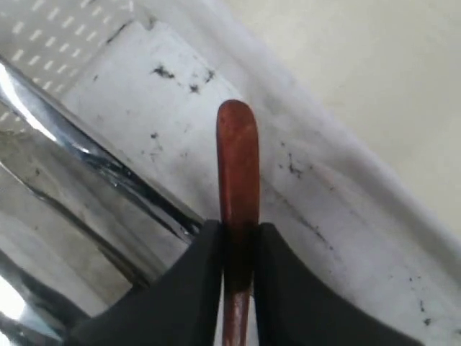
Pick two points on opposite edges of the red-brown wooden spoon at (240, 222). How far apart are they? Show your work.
Actual span ≈ 1.1 cm
Edge pixels: (221, 223), (258, 222)
Span in the image = √((258 − 221)² + (223 − 222)²) = 37 px
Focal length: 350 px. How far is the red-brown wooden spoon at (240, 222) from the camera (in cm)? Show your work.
Distance = focal length × actual span ÷ span in the image = 350 × 1.1 ÷ 37 = 10.4 cm
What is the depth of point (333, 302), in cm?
7.1
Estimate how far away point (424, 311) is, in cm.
14.8
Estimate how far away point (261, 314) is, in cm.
9.9
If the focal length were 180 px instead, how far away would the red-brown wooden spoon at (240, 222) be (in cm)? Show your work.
Distance = focal length × actual span ÷ span in the image = 180 × 1.1 ÷ 37 = 5.4 cm
